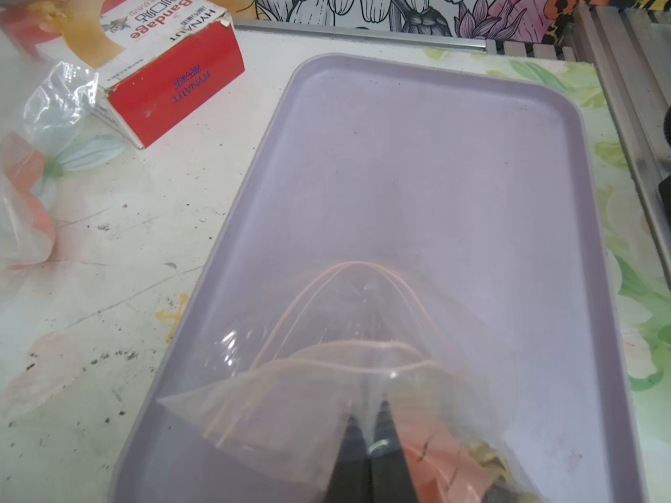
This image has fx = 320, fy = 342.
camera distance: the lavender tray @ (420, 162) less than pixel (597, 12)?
Yes
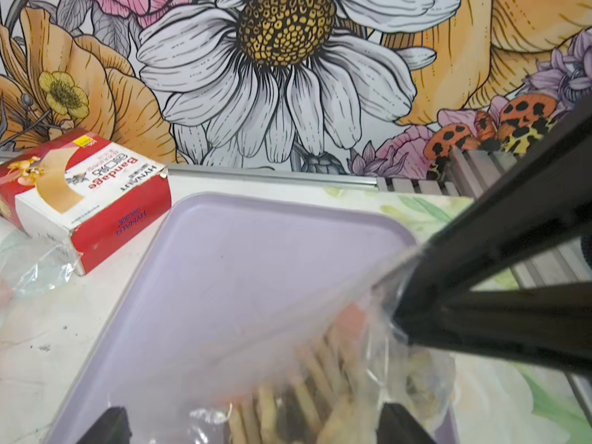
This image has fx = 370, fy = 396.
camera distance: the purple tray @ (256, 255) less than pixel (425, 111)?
Yes
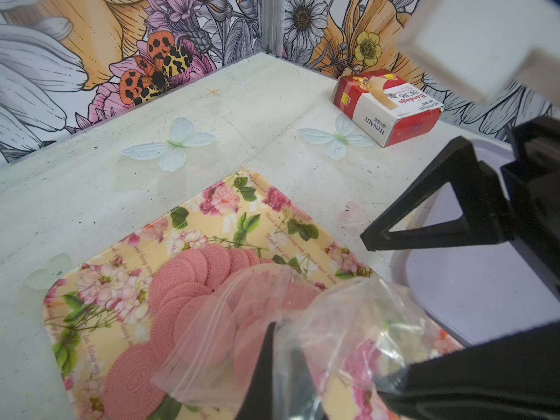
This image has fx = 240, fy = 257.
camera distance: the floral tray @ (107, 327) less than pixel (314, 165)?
Yes
